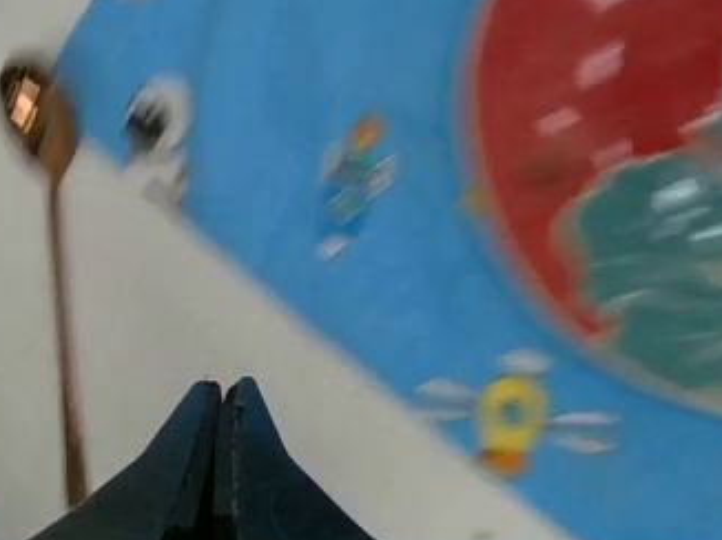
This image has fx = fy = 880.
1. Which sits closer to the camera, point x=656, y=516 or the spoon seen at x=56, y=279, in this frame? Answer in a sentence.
Checking point x=656, y=516 against the spoon seen at x=56, y=279, the one with less depth is point x=656, y=516.
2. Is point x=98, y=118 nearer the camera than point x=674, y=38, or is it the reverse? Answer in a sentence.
Looking at point x=98, y=118 and point x=674, y=38, the camera sits closer to point x=674, y=38.
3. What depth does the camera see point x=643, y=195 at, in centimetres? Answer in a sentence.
Point x=643, y=195 is at a depth of 31.3 cm.
